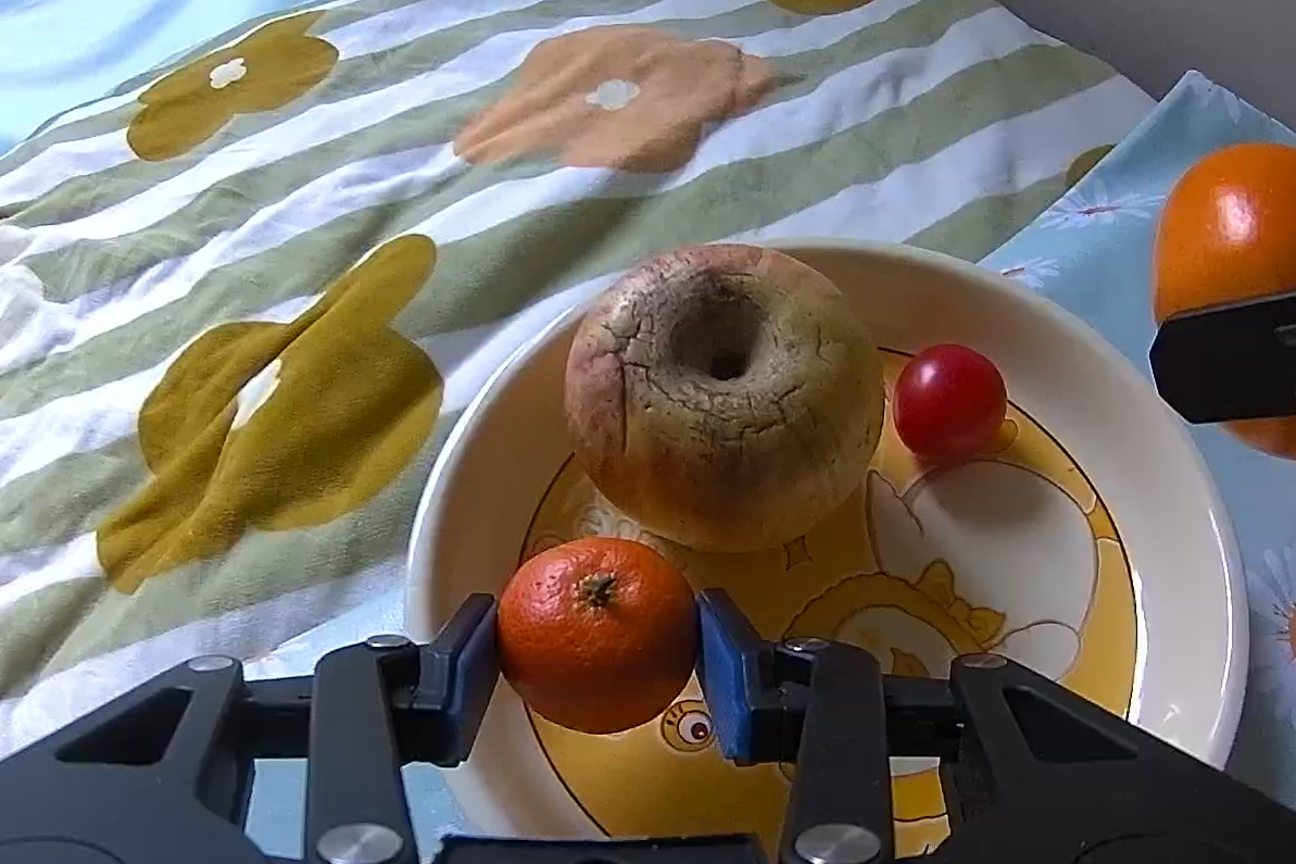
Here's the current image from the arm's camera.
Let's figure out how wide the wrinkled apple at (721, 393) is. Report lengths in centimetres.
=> 6.9 cm
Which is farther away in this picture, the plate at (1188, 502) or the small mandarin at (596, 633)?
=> The plate
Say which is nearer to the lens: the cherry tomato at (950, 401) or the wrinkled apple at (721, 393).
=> The wrinkled apple
